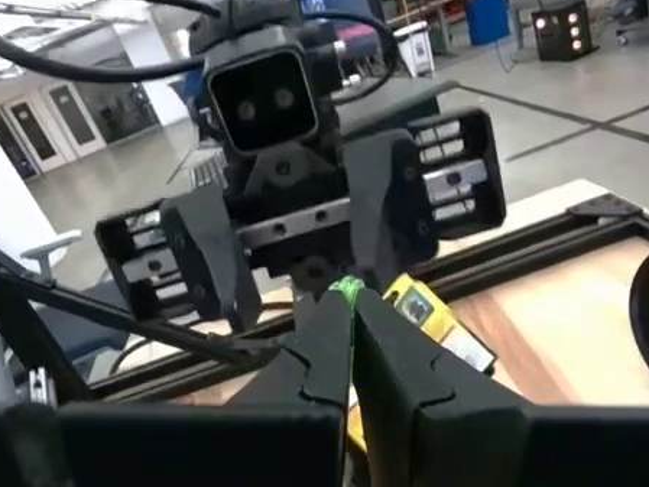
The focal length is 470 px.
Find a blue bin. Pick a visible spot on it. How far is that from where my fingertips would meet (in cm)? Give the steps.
Where the fingertips would meet: at (349, 309), depth ≈ 10.9 cm
Blue bin: at (487, 18), depth ≈ 524.4 cm
Ahead = object depth - fingertip depth = 524.4 - 10.9 = 513.5 cm
Right of the fingertips ≈ 205.4 cm
Down from the fingertips ≈ -239.3 cm
Total distance = sqrt(ahead^2 + right^2 + down^2) = sqrt(513.5^2 + 205.4^2 + (-239.3)^2) = 602.6 cm
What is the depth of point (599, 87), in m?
3.52
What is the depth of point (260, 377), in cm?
6.5
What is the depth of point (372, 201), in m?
0.17
